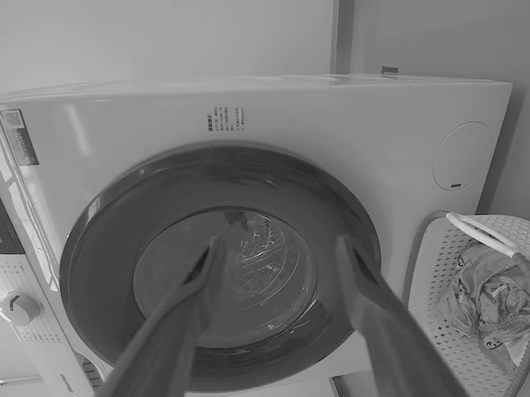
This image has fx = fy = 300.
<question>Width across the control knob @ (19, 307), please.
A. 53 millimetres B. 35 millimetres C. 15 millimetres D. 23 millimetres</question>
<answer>A</answer>
